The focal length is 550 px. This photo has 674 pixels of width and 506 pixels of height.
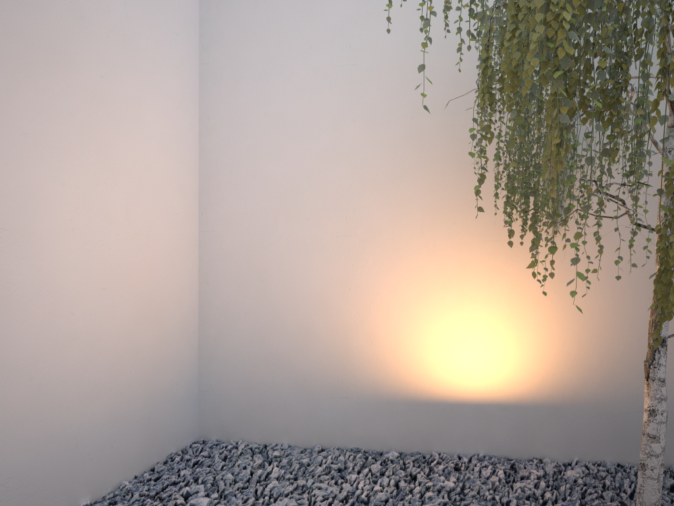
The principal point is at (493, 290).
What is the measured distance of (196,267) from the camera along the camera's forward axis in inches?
118

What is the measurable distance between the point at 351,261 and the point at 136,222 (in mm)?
985

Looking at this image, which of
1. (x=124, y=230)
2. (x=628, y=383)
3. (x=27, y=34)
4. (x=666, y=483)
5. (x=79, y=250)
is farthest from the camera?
(x=628, y=383)

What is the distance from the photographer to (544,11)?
129 centimetres

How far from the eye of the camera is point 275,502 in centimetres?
245

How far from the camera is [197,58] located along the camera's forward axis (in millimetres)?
2902

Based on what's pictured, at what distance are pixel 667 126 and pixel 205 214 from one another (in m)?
2.38

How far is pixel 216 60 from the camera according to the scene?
2905 mm

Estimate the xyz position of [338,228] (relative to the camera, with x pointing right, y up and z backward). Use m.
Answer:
(-0.82, 0.33, -2.93)

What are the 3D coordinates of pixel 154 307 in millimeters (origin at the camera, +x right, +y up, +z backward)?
(-1632, -81, -2671)

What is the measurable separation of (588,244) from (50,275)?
2292 mm

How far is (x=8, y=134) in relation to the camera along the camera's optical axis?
74.3 inches

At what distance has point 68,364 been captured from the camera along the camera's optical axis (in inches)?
86.2

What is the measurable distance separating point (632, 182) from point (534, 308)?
118 cm

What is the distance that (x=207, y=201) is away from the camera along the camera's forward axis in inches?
117

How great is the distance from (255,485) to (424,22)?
212 cm

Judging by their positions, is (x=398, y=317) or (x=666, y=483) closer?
(x=666, y=483)

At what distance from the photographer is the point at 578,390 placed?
2.91m

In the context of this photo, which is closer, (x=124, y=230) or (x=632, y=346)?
(x=124, y=230)

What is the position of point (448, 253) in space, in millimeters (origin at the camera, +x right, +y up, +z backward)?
(-236, 195, -2904)

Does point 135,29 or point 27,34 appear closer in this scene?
point 27,34

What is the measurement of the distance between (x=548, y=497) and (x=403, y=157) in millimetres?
1826

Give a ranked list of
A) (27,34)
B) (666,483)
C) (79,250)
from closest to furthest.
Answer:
(27,34)
(79,250)
(666,483)
